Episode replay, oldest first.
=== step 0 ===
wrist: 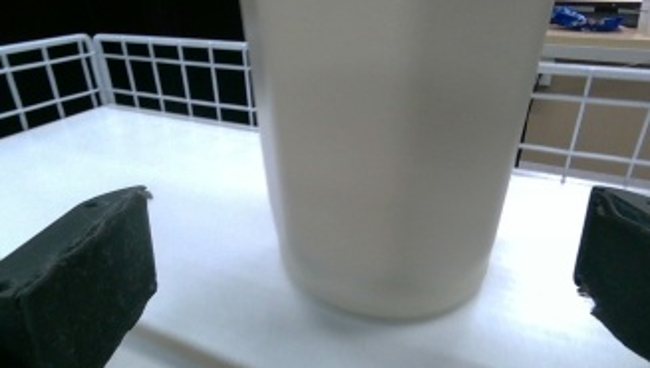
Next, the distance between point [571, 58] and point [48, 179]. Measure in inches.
53.8 inches.

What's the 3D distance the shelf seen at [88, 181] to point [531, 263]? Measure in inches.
7.5 inches.

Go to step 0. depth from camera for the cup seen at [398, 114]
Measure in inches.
3.5 inches.

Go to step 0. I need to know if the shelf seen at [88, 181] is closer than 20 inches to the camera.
Yes.

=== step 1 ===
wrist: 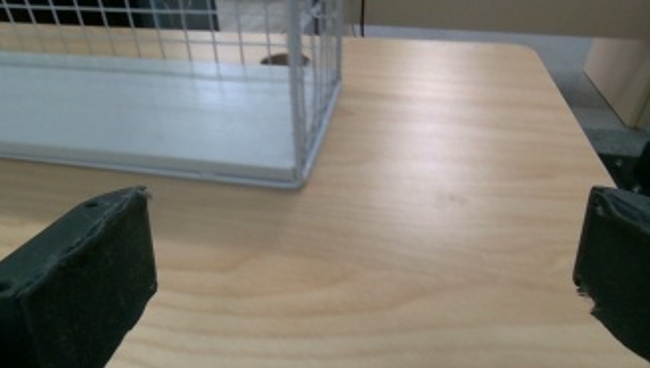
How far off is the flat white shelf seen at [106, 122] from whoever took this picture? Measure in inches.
11.8 inches.

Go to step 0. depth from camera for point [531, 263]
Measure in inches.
5.6 inches.

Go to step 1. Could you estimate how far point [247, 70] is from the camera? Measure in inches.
14.5 inches.

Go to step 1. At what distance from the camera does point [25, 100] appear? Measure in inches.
13.0 inches.

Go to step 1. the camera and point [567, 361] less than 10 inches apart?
Yes.

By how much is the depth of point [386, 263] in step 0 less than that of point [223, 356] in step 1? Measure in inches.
2.6 inches.

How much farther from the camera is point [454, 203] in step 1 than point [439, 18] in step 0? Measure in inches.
6.4 inches.

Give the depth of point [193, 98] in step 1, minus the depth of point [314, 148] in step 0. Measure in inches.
9.0 inches.

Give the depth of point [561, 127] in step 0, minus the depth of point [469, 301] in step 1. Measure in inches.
47.1 inches.

